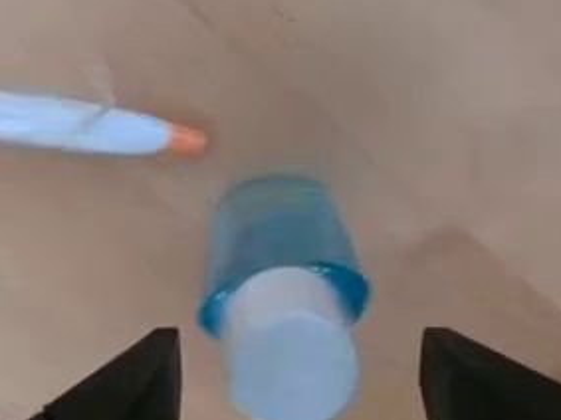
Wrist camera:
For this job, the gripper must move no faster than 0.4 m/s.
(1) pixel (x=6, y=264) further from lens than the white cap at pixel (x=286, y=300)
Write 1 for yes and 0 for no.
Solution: 1
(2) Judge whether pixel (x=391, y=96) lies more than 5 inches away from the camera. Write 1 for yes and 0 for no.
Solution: 1
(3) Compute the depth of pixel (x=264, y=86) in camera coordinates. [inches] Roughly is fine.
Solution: approximately 7 inches
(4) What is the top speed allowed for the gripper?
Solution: The gripper may move at up to 0.4 m/s.
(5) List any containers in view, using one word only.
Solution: Bottle
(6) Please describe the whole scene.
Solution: A see-through blue-green bottle with a white top is near the middle of a tan surface, with dark gripper fingers on either side at the bottom. A slim pale blue object with an orange tip comes in from the left edge. The picture is rather blurry.
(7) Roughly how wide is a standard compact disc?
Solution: A standard compact disc is about 12 centimetres across.
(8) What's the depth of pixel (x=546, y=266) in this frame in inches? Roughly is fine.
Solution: approximately 8 inches
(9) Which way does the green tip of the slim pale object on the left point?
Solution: The tip is orange rather than green, and it points to the right.
